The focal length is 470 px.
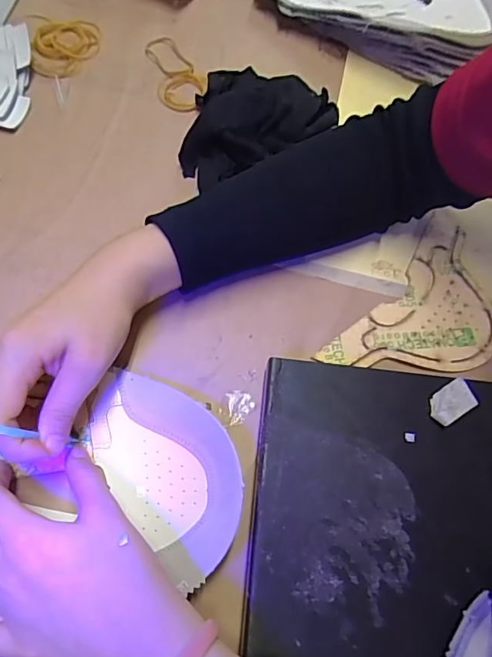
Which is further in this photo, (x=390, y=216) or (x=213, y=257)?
(x=390, y=216)

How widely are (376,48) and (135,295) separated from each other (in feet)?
1.118

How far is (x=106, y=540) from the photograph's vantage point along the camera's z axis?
216 mm

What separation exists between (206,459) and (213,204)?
166 millimetres

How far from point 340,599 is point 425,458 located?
0.327 ft

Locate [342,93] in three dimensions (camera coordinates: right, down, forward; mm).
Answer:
(78, -199, 471)

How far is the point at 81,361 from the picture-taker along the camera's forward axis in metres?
0.250

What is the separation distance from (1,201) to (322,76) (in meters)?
0.309

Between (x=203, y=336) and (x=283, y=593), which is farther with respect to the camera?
(x=203, y=336)

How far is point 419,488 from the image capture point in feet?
0.934

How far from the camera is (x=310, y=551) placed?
257 mm

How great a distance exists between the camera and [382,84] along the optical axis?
0.478 m

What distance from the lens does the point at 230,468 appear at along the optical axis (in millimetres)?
278

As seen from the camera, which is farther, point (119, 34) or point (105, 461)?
point (119, 34)

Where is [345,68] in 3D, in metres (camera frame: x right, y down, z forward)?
(0.081, -0.221, 0.475)

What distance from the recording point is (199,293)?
0.347m

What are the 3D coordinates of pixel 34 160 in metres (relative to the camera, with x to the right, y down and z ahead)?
(-0.175, -0.132, 0.389)

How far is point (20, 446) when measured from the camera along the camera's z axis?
225mm

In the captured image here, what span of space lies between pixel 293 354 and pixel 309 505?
0.110m

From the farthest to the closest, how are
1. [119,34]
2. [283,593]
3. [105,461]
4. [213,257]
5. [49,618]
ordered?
[119,34]
[213,257]
[105,461]
[283,593]
[49,618]

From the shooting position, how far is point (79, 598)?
19.7 centimetres

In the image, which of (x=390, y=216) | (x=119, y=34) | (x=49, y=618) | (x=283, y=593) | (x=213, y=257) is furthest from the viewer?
(x=119, y=34)

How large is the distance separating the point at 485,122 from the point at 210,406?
224 mm
